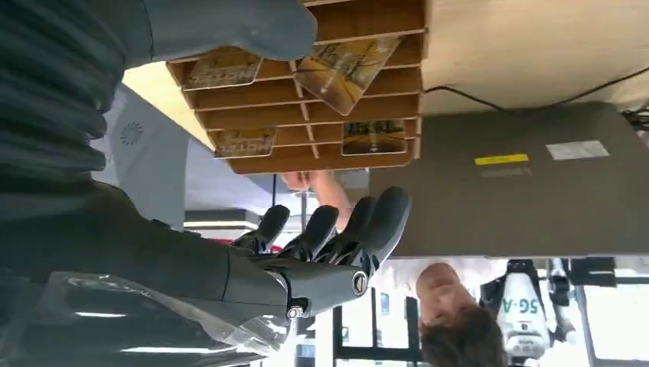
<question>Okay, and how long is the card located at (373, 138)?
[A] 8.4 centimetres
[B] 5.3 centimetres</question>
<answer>B</answer>
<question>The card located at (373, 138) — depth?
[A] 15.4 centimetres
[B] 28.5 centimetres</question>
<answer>B</answer>
